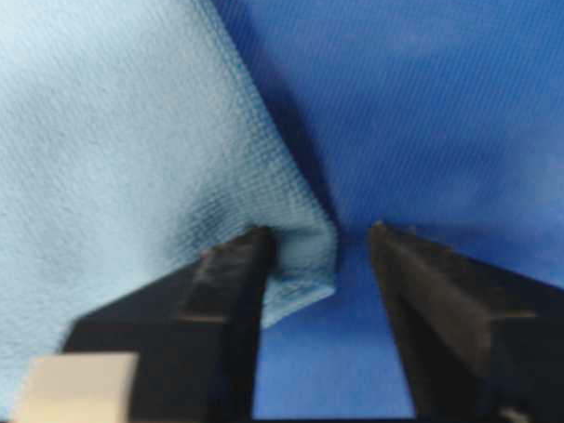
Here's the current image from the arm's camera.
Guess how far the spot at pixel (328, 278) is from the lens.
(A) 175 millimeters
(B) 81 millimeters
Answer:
A
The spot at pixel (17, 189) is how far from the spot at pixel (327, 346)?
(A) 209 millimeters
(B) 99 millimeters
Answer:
B
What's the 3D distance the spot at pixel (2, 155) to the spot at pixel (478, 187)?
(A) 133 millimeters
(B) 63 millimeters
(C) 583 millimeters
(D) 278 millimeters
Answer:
A
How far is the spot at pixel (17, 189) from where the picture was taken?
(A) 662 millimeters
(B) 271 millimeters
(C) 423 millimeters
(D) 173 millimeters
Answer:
D
